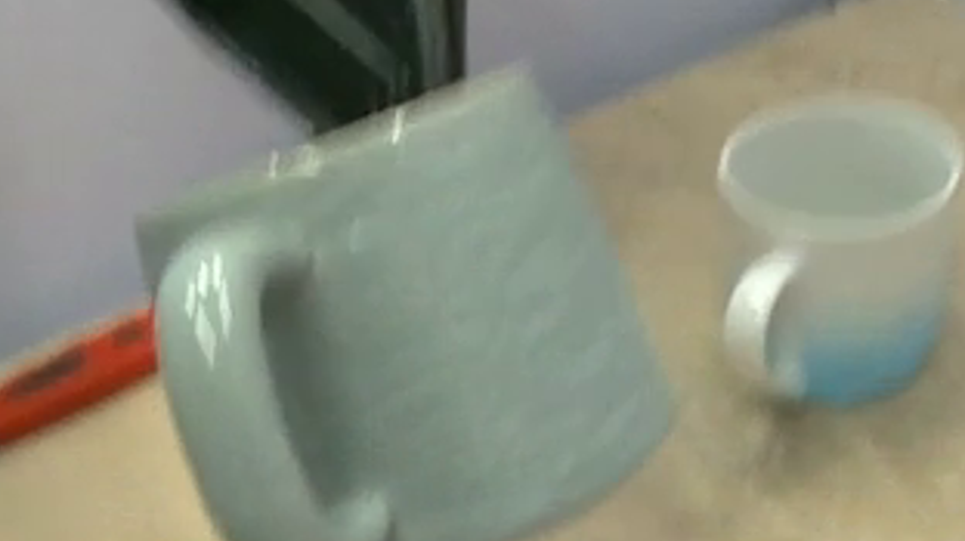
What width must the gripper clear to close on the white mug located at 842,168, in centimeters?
~8cm
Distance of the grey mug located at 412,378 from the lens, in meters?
~0.25m
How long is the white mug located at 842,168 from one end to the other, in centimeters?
~12cm
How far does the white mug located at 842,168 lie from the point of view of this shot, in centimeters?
~53cm
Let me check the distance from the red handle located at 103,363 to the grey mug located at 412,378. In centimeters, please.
~37cm
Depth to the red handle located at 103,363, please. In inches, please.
~23in
